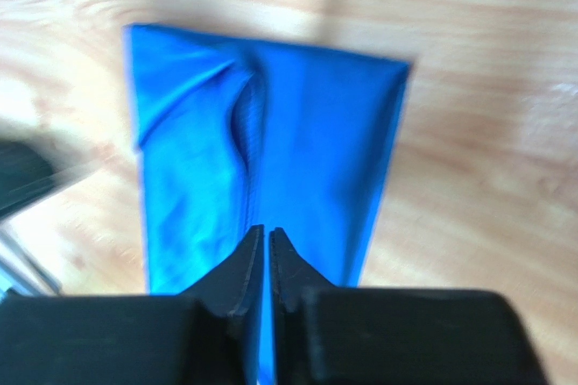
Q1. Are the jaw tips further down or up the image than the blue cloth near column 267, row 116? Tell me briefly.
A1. The jaw tips are further down in the image.

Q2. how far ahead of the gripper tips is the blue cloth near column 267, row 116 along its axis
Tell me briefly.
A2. About 6.7 centimetres.

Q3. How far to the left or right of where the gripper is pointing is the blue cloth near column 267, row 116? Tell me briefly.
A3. Roughly 0.1 centimetres right.

